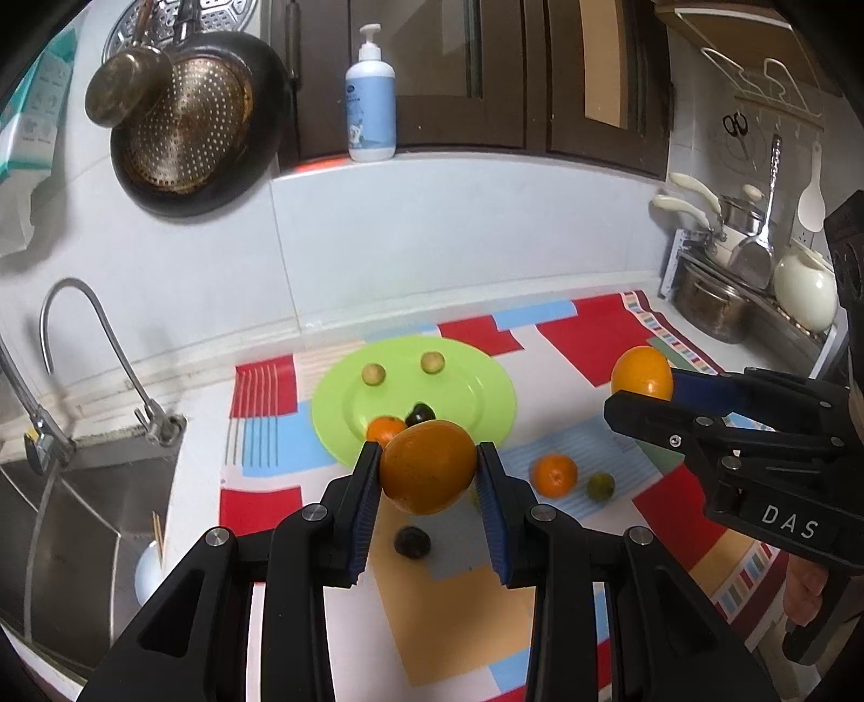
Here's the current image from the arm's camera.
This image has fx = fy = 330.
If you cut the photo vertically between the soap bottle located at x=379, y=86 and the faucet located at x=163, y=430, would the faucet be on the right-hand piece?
no
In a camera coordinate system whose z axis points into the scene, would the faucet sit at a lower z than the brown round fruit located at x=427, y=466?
no
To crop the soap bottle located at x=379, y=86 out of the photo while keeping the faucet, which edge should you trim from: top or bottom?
top
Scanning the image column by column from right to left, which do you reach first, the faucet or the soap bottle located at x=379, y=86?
the soap bottle
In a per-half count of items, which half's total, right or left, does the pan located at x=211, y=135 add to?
left
